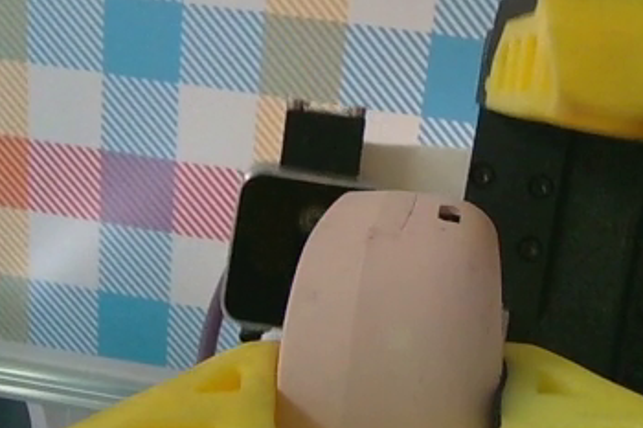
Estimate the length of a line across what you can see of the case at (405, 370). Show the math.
True size ≈ 2.6 cm
Endpoints: (277, 359), (501, 379)
Apparent size = sqrt((501 - 277)^2 + (379 - 359)^2) = 225 px
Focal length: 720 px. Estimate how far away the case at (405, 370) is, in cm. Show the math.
Depth = focal length * true size / apparent size = 720 * 2.6 / 225 = 8.3 cm
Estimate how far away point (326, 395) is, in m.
0.081
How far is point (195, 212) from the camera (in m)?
0.811
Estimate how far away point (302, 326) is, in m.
0.085
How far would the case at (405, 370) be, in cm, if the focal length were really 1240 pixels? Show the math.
Depth = focal length * true size / apparent size = 1240 * 2.6 / 225 = 14.3 cm
